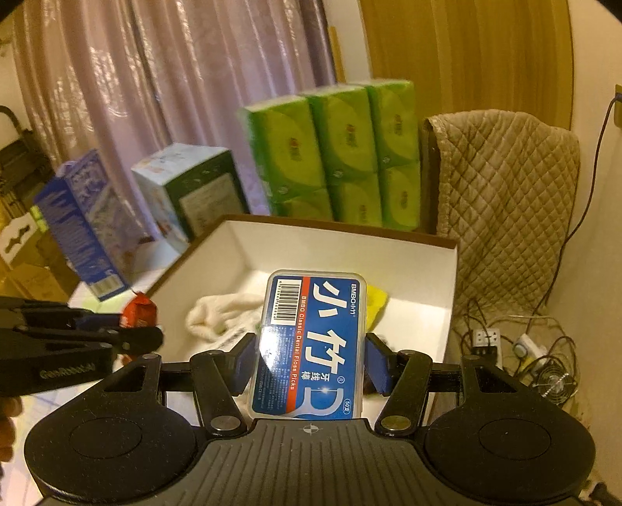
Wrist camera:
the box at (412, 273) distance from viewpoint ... 346 mm
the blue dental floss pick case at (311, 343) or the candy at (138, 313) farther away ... The candy
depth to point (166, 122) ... 1146 mm
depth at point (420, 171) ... 433 mm
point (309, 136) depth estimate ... 349 mm
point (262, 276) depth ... 482 mm
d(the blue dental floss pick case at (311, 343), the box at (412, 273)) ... 256 mm
